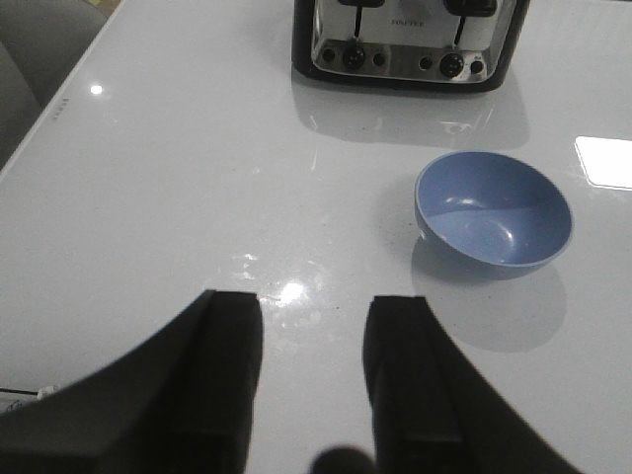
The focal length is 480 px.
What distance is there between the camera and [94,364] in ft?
1.22

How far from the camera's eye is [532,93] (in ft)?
2.06

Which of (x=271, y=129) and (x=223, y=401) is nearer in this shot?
(x=223, y=401)

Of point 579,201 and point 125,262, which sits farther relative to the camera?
point 579,201

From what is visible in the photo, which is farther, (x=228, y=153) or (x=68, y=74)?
(x=68, y=74)

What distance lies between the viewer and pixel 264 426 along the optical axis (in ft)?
1.14

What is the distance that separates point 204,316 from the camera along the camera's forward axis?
0.10 meters

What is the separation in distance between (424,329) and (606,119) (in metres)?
0.61

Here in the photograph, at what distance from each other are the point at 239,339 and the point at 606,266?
18.07 inches

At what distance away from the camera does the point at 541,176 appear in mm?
451

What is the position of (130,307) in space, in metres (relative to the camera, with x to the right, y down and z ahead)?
(-0.155, 0.077, 0.405)

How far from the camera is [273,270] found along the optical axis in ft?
1.43

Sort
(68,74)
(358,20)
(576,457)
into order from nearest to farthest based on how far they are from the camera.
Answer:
(576,457) < (358,20) < (68,74)

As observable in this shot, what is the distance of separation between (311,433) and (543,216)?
0.28 meters

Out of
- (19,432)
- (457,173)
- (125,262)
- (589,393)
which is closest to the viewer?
(19,432)

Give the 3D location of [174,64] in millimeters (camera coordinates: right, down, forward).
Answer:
(-186, -197, 637)

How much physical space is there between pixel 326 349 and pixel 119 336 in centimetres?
16.5

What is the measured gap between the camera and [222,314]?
104 millimetres

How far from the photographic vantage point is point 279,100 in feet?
1.96

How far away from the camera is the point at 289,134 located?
55.6cm

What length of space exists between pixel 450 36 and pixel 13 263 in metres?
0.50

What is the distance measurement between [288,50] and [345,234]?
1.069ft

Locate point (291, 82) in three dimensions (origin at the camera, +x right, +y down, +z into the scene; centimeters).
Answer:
(-3.2, -17.0, 62.2)
